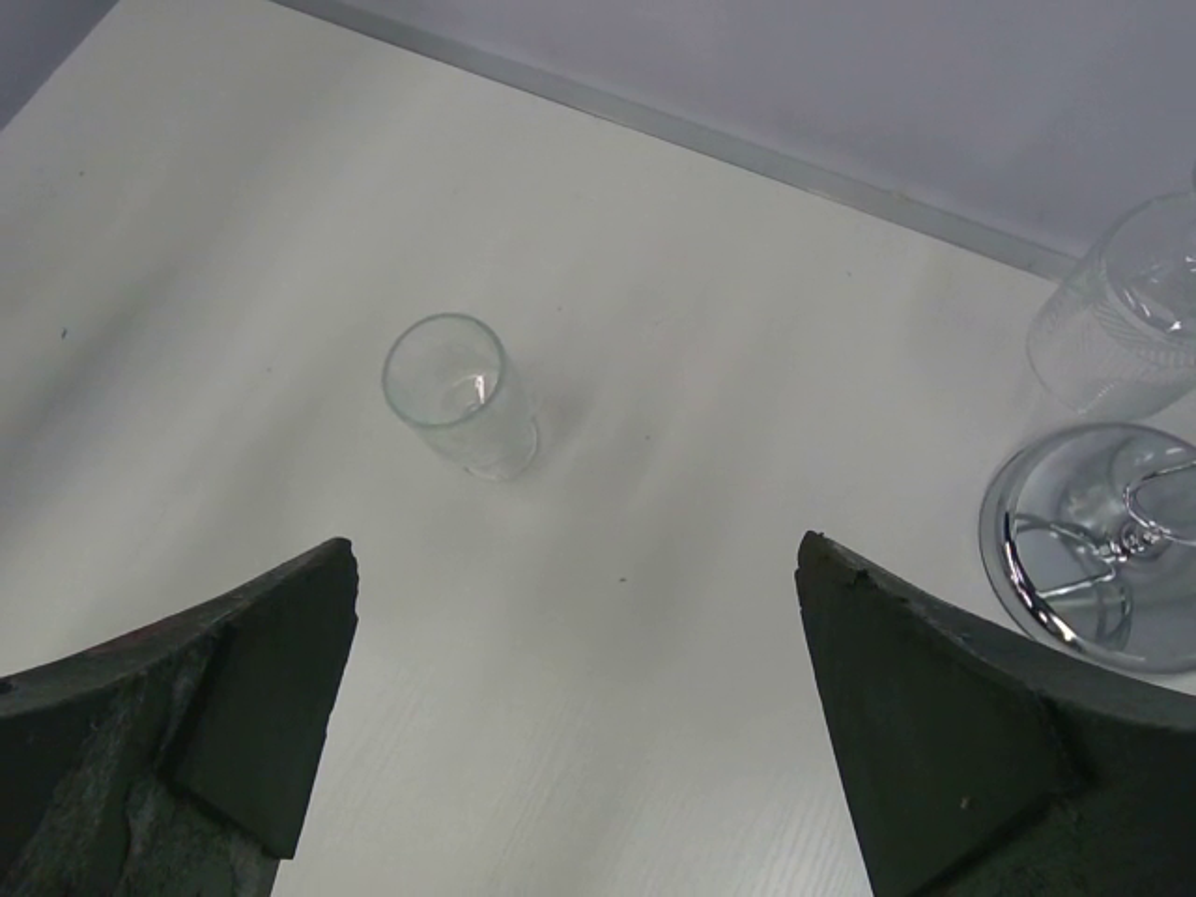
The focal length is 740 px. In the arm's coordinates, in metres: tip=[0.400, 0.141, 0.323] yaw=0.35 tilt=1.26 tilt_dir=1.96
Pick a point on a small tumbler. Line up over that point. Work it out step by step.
Small tumbler: pixel (451, 382)
Where the gripper would land: (642, 680)
Gap right in the picture ≈ -0.111 m
Gap up in the picture ≈ 0.169 m
Picture right, in the arm's axes = (cos(yaw), sin(yaw)) = (cos(0.35), sin(0.35)) = (0.939, 0.343)
Picture up, in the arm's axes = (-sin(yaw), cos(yaw)) = (-0.343, 0.939)
Move = gap right × picture right + gap up × picture up = -0.111 × (0.939, 0.343) + 0.169 × (-0.343, 0.939) = (-0.162, 0.121) m
New position = tip + move = (0.400, 0.141) + (-0.162, 0.121) = (0.238, 0.262) m
Distance to move = √((-0.162)² + 0.121²) = 0.202 m
Already lined up (within 0.02 m)? 0.202 ≥ 0.02, so no
